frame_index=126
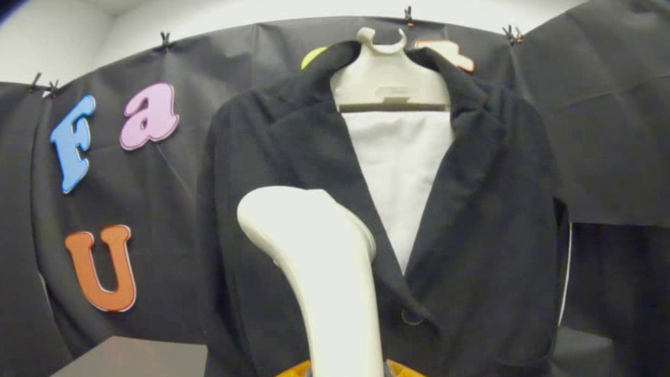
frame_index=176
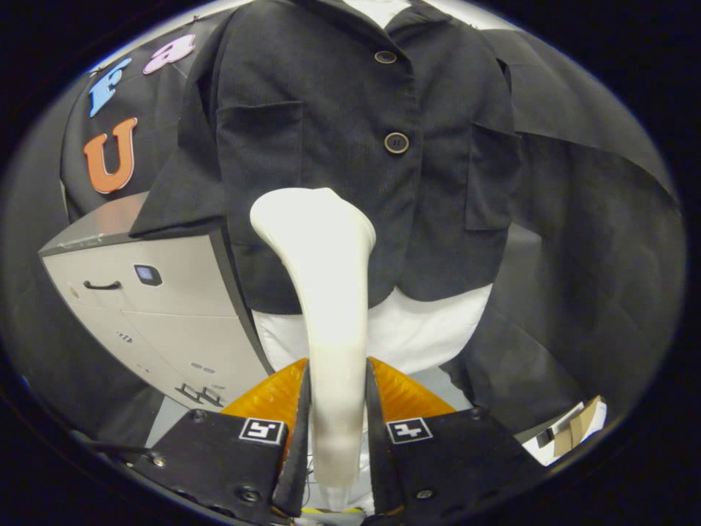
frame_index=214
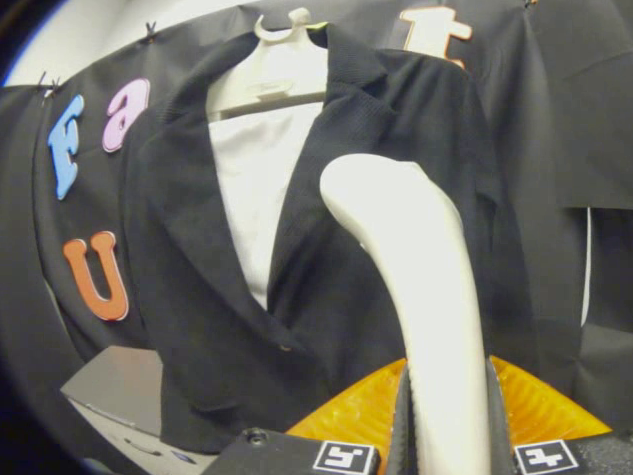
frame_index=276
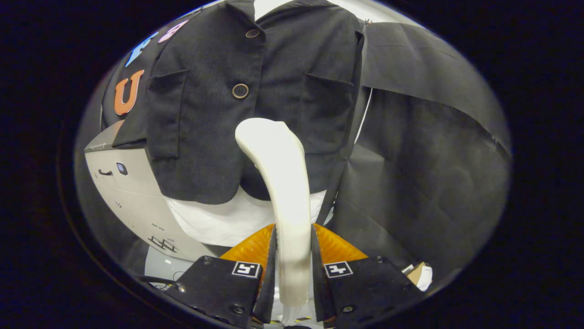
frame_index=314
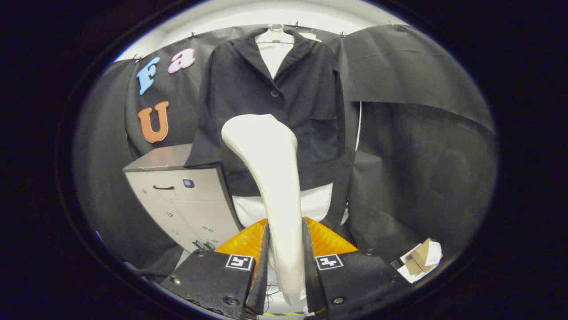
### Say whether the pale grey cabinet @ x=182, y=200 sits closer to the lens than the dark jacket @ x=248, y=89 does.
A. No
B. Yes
A

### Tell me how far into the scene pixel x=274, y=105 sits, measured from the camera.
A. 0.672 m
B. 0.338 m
B

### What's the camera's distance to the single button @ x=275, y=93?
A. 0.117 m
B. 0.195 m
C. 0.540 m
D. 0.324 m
D

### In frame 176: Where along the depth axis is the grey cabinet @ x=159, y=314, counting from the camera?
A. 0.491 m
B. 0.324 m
B

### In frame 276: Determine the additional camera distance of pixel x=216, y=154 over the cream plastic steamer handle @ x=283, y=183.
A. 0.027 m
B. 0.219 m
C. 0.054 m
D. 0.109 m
C

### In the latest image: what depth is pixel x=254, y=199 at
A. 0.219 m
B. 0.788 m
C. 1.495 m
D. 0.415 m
D

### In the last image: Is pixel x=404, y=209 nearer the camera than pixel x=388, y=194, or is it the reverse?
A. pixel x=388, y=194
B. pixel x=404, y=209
B

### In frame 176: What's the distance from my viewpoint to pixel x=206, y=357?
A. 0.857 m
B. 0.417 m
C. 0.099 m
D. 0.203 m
B

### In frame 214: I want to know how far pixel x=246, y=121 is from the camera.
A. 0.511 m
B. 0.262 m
B

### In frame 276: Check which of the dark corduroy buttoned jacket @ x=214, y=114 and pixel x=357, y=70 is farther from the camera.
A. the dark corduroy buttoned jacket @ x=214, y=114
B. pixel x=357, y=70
B

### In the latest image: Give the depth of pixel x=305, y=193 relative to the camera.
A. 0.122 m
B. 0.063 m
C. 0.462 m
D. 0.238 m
C

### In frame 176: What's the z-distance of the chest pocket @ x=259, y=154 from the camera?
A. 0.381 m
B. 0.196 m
B

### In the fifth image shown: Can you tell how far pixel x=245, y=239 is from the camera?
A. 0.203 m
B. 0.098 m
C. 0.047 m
B

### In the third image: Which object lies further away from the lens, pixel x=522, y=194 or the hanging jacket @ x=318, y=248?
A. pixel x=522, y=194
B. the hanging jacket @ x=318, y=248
A

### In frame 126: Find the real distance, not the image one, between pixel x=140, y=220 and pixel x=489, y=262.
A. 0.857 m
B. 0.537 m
A

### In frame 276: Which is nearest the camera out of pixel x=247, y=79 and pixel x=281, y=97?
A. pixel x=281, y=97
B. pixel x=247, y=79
B

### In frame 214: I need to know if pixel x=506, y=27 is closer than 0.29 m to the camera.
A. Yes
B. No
B

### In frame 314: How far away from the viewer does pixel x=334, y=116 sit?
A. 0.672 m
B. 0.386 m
B

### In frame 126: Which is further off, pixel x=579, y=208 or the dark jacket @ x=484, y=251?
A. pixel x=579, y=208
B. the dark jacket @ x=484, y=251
A

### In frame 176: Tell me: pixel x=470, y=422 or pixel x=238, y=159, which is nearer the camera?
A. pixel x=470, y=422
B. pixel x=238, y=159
A

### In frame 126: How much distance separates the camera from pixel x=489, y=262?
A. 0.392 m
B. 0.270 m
B

